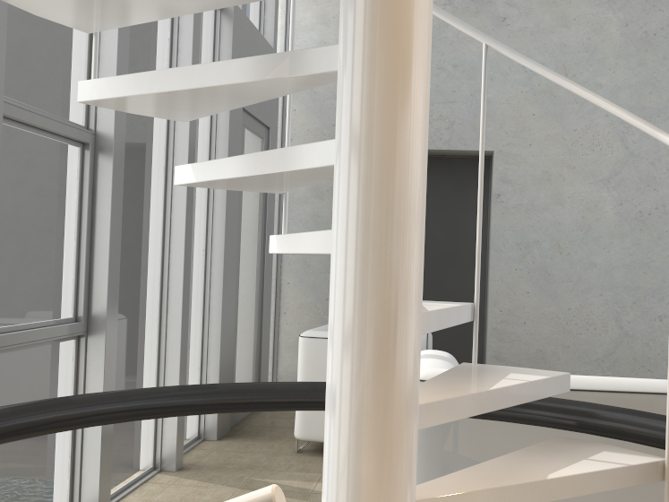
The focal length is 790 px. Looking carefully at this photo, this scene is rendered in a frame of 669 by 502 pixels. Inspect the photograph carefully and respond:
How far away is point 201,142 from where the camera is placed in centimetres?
478

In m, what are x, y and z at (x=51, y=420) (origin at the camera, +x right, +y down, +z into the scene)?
(-0.79, 0.47, 2.27)

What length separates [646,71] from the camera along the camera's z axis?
6.49 meters

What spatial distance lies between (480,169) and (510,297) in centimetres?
419

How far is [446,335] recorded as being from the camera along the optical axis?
23.1ft

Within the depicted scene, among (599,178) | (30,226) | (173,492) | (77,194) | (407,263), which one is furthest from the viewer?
(599,178)

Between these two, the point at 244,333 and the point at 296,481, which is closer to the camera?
the point at 296,481

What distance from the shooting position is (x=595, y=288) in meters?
6.52

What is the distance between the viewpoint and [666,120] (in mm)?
6457

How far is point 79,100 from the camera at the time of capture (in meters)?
2.26

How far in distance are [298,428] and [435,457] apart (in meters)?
1.70

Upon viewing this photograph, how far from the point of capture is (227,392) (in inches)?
104

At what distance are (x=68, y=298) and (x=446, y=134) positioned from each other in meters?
4.22

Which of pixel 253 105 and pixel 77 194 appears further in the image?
pixel 253 105

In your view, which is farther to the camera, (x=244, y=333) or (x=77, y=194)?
(x=244, y=333)

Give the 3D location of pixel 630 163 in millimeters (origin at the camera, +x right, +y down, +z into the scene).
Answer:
(2469, -728, 6492)

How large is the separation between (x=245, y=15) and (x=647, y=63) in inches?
135

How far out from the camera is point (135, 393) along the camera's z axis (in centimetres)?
250

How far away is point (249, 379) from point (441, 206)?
2.43 m

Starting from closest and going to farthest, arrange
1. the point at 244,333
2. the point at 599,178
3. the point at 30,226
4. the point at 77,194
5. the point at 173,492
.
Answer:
1. the point at 30,226
2. the point at 77,194
3. the point at 173,492
4. the point at 244,333
5. the point at 599,178

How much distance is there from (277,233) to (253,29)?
1989 millimetres

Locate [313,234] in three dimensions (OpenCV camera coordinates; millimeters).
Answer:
(-56, -44, 2110)

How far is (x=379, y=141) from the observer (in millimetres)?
1606
